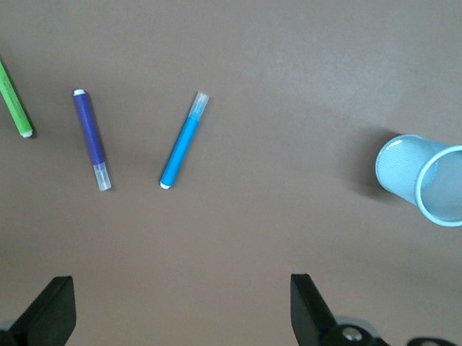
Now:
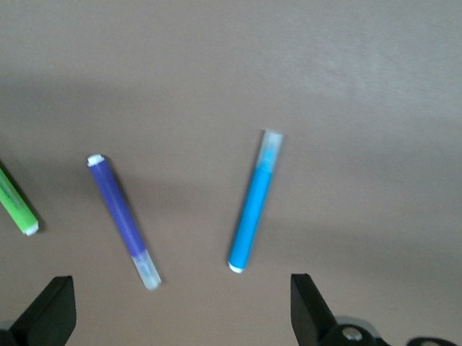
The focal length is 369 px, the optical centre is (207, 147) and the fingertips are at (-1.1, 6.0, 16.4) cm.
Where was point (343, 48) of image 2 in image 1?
[259, 45]
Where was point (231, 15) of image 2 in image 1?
[186, 10]
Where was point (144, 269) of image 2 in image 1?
[100, 176]
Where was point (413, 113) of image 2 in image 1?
[301, 97]
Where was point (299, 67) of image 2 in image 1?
[227, 53]
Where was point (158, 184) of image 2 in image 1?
[120, 117]
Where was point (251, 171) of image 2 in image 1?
[184, 119]
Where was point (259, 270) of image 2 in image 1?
[180, 189]
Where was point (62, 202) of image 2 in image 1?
[51, 118]
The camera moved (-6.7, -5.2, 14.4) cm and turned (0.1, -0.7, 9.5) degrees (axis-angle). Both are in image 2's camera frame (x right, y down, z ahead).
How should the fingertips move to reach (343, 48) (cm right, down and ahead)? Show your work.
Match in image 1: (259, 45)
Lens distortion: small
Without the rotation = (259, 45) rotated by (-0.1, 0.7, -9.5) degrees = (246, 38)
Shift in x = 246 - 343 = -97 px
Pixels from centre = 246 - 207 = 39 px
Depth = (focal length * move right - pixels from centre * move ahead) / shift = (369 * (-6.7) - 39 * 14.4) / (-97) = (-2472.3 - 561.6) / (-97) = -3033.9 / (-97) = 31.3 cm
Right of the camera ~ 11.7 cm
Down from the camera ~ -8.4 cm
From the fingertips = (right, down, depth) - fingertips = (11.7, -8.4, 31.3) - (-1.1, 6.0, 16.4) = (12.8, -14.4, 14.9) cm
Between the fingers? no
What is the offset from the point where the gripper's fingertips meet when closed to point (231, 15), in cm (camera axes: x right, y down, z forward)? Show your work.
Match in image 1: (186, 10)
Lens distortion: small
Without the rotation = (186, 10) rotated by (-0.1, 0.7, -9.5) degrees = (168, 16)
Shift in x = 168 - 231 = -63 px
Pixels from centre = 168 - 207 = -39 px
Depth = (focal length * move right - pixels from centre * move ahead) / shift = (369 * (-6.7) - (-39) * 14.4) / (-63) = (-2472.3 - (-561.6)) / (-63) = -1910.7 / (-63) = 30.3 cm
Right of the camera = (x - centre x) * depth / focal length = (231 - 207) * 30.3 / 369 = 2.0 cm
Down from the camera = (y - centre y) * depth / focal length = (15 - 147) * 30.3 / 369 = -10.8 cm
From the fingertips = (right, down, depth) - fingertips = (2.0, -10.8, 30.3) - (-1.1, 6.0, 16.4) = (3.1, -16.8, 13.9) cm
Between the fingers? no
